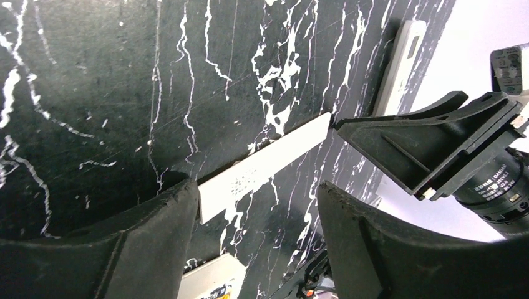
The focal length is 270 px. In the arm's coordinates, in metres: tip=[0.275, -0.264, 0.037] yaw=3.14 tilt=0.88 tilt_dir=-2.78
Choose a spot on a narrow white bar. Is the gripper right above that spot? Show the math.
Narrow white bar: at (250, 172)
Spot straight below the gripper: (223, 165)
Gap right in the image: about 0.020 m
Gap up in the image: about -0.016 m
Image right, in the arm's axes = (cos(yaw), sin(yaw)) = (cos(3.14), sin(3.14)) = (-1.000, 0.002)
Image up, in the arm's axes = (-sin(yaw), cos(yaw)) = (-0.002, -1.000)
Move = gap right * image right + gap up * image up = 0.020 * (-1.000, 0.002) + (-0.016) * (-0.002, -1.000) = (-0.020, 0.016) m
Goal = tip + move = (0.275, -0.264) + (-0.020, 0.016) = (0.255, -0.248) m
Distance to move = sqrt((-0.020)^2 + 0.016^2) = 0.026 m
Lined up (within 0.02 m)? 0.026 >= 0.02, so no
